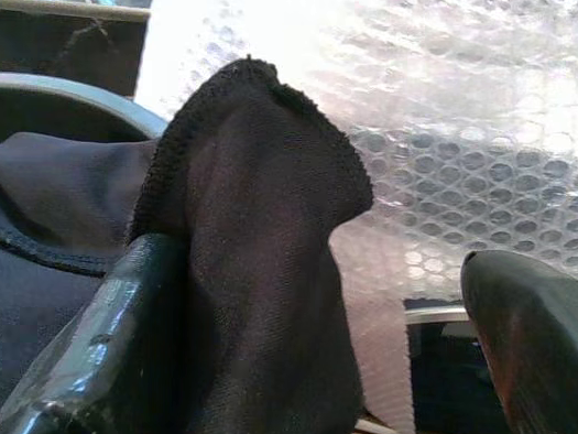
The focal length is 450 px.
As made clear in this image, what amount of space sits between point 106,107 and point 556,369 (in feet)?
0.569

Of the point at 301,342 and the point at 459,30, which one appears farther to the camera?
the point at 459,30

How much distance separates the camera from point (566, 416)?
0.063m

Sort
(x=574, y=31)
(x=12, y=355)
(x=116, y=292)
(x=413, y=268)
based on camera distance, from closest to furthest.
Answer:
(x=116, y=292)
(x=12, y=355)
(x=574, y=31)
(x=413, y=268)

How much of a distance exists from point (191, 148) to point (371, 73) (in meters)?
0.091

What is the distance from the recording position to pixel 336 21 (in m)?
0.152

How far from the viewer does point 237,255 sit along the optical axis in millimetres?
82

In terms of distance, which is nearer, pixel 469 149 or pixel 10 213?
pixel 10 213

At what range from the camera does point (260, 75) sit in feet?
0.295

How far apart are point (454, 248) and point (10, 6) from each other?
411mm

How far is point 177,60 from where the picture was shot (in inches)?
8.01

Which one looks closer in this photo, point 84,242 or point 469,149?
point 84,242

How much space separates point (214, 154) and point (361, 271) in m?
0.141

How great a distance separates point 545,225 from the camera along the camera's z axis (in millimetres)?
167

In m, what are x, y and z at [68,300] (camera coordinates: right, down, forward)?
(-0.054, 0.021, 0.110)

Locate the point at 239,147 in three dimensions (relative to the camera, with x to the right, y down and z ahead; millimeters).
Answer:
(-9, -13, 84)

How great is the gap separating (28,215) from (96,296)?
0.063 metres

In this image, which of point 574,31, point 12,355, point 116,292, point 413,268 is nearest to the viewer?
point 116,292

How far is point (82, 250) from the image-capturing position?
0.120 meters

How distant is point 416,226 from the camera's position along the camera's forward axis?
0.185 meters

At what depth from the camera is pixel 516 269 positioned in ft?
0.260

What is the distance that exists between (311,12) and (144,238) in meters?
0.104

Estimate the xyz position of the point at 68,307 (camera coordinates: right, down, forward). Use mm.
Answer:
(-53, 22, 108)
